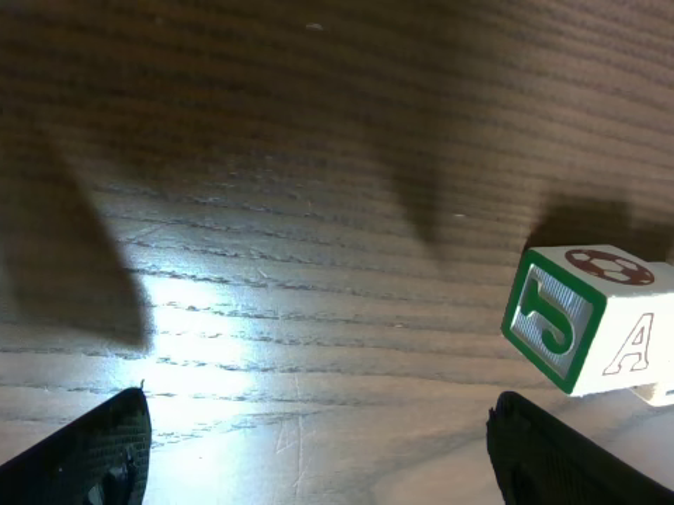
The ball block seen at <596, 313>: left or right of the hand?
Right
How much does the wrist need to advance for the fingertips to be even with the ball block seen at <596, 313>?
About 0.3 inches
